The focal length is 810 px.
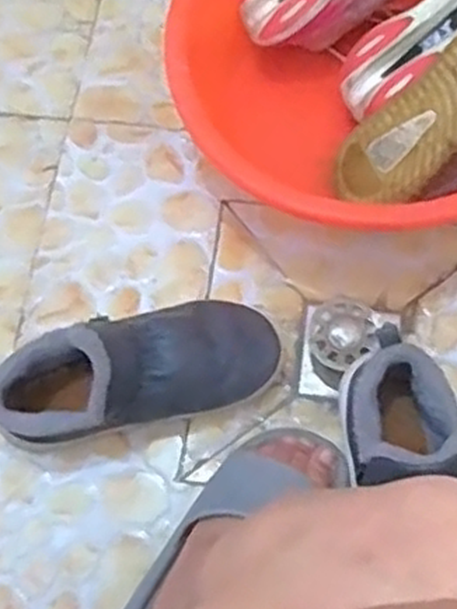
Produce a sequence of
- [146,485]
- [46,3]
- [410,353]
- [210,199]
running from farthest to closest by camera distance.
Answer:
[46,3], [210,199], [146,485], [410,353]

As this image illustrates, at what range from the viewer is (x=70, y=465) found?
0.781 m

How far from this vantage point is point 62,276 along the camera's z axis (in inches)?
33.29

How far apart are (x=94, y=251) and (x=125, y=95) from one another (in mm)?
181

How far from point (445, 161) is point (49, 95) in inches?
17.42

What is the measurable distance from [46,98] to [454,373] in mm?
525

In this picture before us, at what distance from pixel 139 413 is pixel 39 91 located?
1.290 ft

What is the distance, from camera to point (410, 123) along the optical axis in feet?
2.436

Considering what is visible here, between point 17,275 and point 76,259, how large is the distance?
0.061 m

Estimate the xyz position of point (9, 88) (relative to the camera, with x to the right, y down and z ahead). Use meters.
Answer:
(-0.243, -0.240, 0.903)

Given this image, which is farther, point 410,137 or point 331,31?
point 331,31

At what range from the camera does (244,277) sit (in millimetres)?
827

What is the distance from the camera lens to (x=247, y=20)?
0.826 metres

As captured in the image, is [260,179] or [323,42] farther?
[323,42]

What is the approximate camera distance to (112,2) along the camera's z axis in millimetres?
936

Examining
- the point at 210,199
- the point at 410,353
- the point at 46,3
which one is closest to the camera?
the point at 410,353

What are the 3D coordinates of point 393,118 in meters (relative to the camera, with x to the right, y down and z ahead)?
(0.156, -0.177, 0.757)

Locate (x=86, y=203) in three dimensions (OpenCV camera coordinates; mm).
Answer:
(-150, -107, 860)

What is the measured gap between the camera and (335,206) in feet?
2.346

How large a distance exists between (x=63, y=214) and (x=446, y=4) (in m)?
0.437

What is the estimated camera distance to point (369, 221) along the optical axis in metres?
0.705

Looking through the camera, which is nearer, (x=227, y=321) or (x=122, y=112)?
(x=227, y=321)

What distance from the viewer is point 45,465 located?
78.2 centimetres
